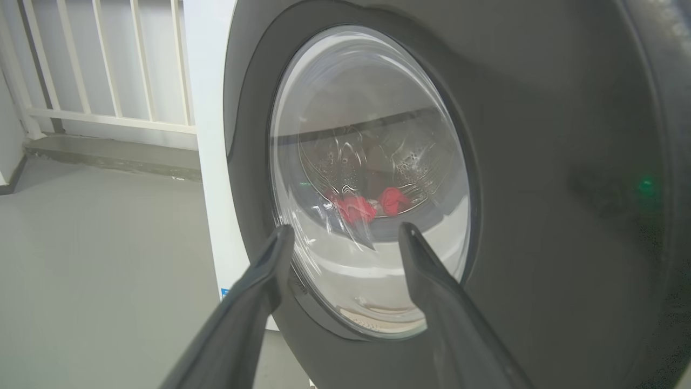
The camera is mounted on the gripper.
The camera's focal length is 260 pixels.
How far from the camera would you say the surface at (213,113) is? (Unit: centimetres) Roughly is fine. 40
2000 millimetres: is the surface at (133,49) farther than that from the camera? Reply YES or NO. NO
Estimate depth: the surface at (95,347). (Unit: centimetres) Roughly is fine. 55
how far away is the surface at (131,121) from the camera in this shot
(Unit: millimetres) 1182
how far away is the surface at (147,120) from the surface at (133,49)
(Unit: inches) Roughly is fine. 12
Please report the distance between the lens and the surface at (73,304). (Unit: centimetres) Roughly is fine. 64
